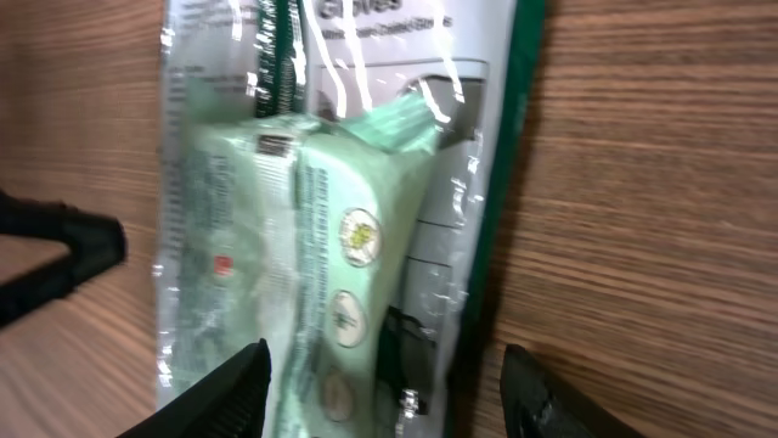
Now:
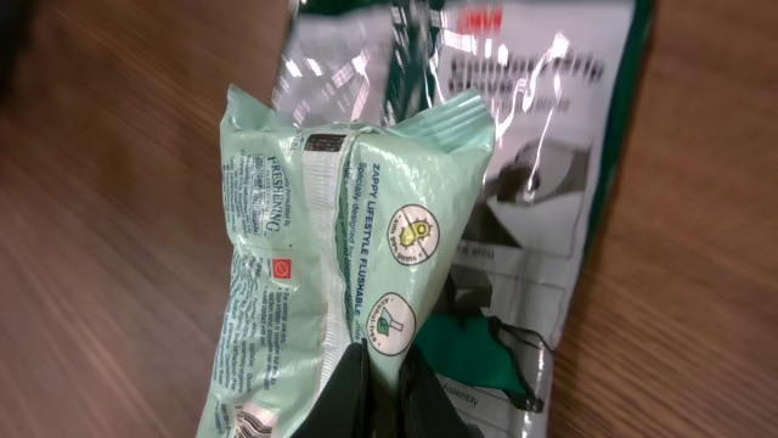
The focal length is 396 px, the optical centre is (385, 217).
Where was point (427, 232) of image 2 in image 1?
moved
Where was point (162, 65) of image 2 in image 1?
[46, 19]
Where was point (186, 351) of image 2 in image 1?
[149, 256]
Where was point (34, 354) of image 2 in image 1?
[57, 350]
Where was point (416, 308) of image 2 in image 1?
moved
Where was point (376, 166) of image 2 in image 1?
moved
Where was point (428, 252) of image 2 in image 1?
moved
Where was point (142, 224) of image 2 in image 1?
[82, 168]
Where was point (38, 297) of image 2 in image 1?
hidden
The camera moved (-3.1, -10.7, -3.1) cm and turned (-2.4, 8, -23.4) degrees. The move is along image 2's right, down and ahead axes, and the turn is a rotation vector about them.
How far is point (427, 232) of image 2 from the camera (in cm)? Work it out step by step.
Same point in image 1: it moved, so can't triangulate
Depth by eye ≈ 8.3 cm
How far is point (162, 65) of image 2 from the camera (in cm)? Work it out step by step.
Same point in image 1: (46, 19)
Lens distortion: small
With the camera's turn undone = (46, 19) rotated by (2.4, -8, 23.4) degrees = (60, -180)
Shift in y = -180 − 65 = -245 px
Pixels from centre = -180 − 217 = -397 px
Depth = (focal length × move down − pixels from centre × move ahead) ÷ shift = (396 × (-10.7) − (-397) × (-3.1)) ÷ (-245) = (-4237.2 − 1230.7) ÷ (-245) = -5467.9 ÷ (-245) = 22.3 cm
